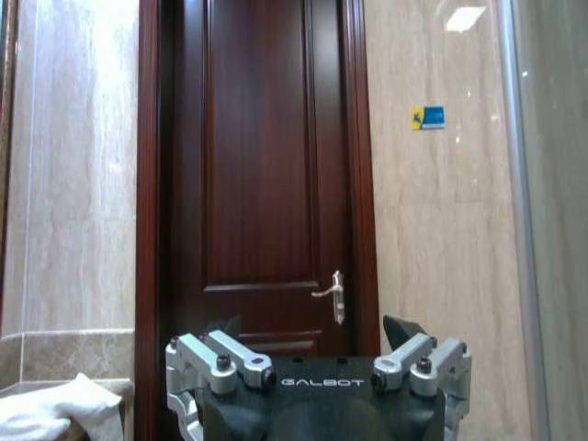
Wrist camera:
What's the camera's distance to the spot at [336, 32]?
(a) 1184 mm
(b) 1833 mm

(a) 1184 mm

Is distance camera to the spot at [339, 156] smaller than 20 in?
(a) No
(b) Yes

(a) No

